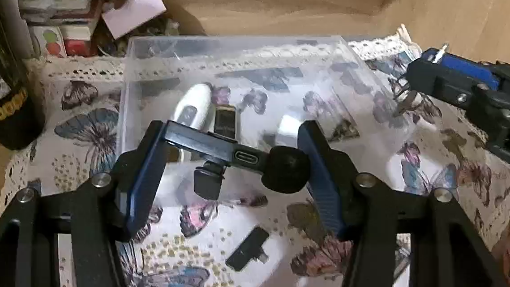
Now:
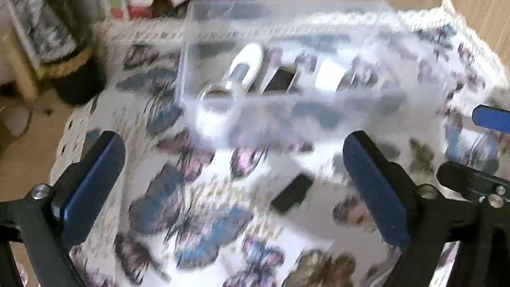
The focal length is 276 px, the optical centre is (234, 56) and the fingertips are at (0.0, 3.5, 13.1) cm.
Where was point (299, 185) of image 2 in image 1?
[254, 240]
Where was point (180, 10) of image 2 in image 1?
[121, 45]
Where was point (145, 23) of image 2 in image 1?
[83, 59]
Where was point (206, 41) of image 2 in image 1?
[148, 79]
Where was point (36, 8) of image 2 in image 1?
out of view
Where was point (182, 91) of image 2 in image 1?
[124, 136]
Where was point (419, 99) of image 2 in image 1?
[376, 136]
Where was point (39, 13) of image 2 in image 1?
out of view
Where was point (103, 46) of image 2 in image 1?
[39, 84]
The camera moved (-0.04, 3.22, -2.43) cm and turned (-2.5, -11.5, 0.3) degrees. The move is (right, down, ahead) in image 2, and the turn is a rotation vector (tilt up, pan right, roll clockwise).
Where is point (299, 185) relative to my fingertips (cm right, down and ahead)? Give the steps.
Same point in image 1: (254, 240)
Lens distortion: too large to triangulate
Depth ≈ 21.5 cm
Right of the camera ≈ 5.6 cm
Down from the camera ≈ 11.1 cm
Offset = (right, down, depth) − fingertips = (5.6, 11.1, 21.5) − (0.0, 3.5, 13.1) = (5.6, 7.6, 8.4) cm
Is that point where the fingertips would close? no
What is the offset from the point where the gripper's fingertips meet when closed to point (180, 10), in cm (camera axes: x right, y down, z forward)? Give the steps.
Same point in image 1: (121, 45)
Lens distortion: small
With the camera's turn undone = (121, 45) rotated by (2.5, 11.5, -0.3) degrees = (181, 34)
Parallax in y = 34 − 10 = 24 px
Pixels from centre = 34 − 56 = -22 px
Depth = (focal length × move down − pixels from centre × move ahead) / parallax = (276 × 3.22 − (-22) × (-2.43)) / 24 = (888.72 − 53.46) / 24 = 835.26 / 24 = 34.8 cm
Right of the camera = (x − centre x) × depth / focal length = (180 − 234) × 34.8 / 276 = -6.8 cm
Down from the camera = (y − centre y) × depth / focal length = (10 − 56) × 34.8 / 276 = -5.8 cm
Offset = (right, down, depth) − fingertips = (-6.8, -5.8, 34.8) − (0.0, 3.5, 13.1) = (-6.8, -9.3, 21.7) cm
Is that point where the fingertips would close? no
